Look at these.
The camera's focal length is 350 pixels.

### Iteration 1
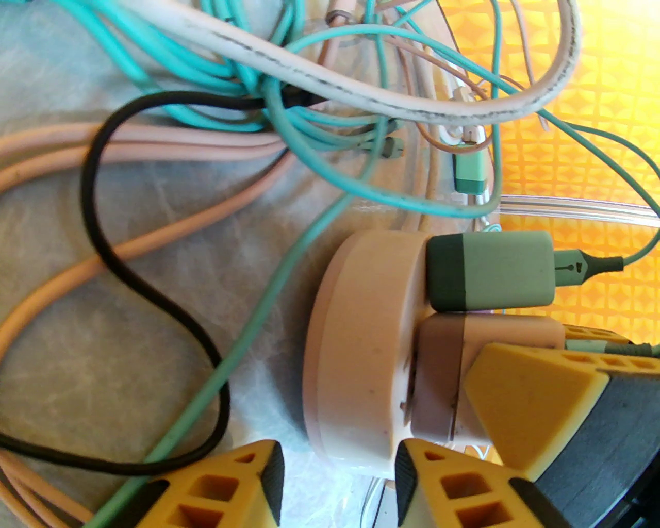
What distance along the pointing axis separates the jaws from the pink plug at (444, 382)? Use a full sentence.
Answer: Counting only the direction the gripper points, the pink plug at (444, 382) is ahead of the jaw tips by 0.8 centimetres.
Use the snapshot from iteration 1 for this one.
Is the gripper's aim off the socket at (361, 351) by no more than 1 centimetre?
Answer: Nope
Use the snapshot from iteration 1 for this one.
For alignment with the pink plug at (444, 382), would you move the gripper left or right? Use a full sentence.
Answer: To center on the pink plug at (444, 382), the arm must translate right.

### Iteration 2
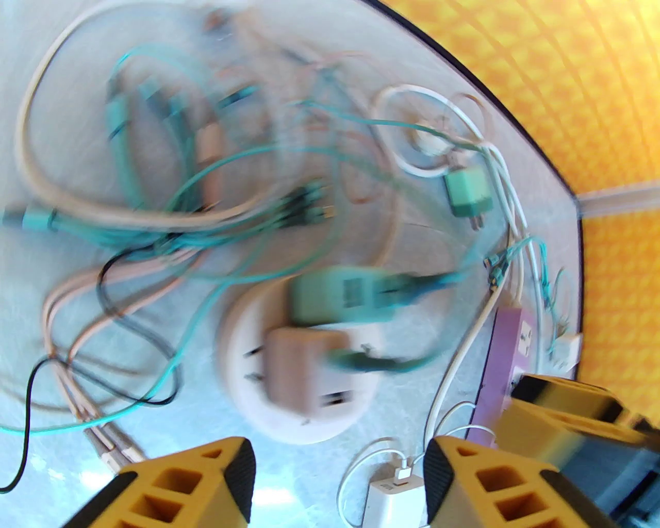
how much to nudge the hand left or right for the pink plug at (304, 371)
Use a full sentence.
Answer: Measured left/right from the fingertips, the pink plug at (304, 371) sits 0.3 centimetres to the left.
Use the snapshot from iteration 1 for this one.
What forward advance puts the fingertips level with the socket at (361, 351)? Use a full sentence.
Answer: In the gripper's forward direction, the gap from the tips to the socket at (361, 351) measures 1.1 centimetres.

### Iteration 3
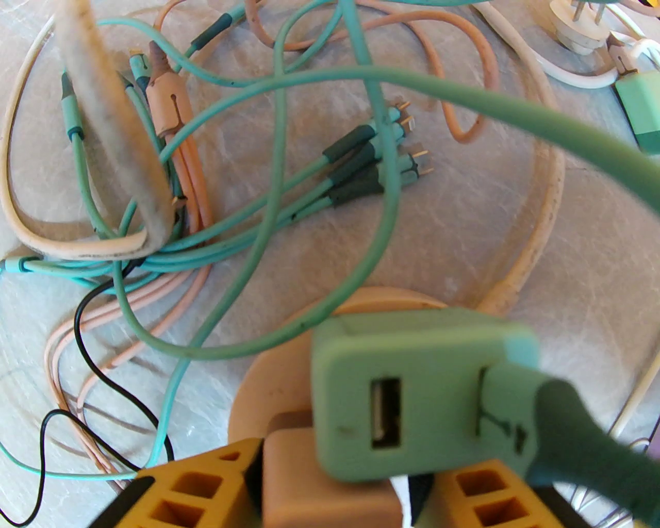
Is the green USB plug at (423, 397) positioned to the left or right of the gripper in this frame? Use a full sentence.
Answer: To center on the green USB plug at (423, 397), the arm must translate right.
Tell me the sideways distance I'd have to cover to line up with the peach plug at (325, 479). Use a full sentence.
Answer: The horizontal offset in the image from the tool tip to the peach plug at (325, 479) is 0.3 centimetres to the right.
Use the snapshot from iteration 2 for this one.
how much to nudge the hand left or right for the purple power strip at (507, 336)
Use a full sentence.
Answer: To be in line with the purple power strip at (507, 336), the fingertips should slide 20.0 centimetres to the right.
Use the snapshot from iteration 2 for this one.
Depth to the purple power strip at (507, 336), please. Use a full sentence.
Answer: Along the camera's viewing axis, the purple power strip at (507, 336) is 32.2 centimetres out.
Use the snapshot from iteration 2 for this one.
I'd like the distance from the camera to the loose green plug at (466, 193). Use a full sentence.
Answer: Relative to the camera, the loose green plug at (466, 193) sits at a depth of 29.2 centimetres.
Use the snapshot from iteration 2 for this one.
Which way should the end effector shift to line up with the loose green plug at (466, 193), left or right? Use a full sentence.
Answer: Measured against the claw, the loose green plug at (466, 193) lies right.
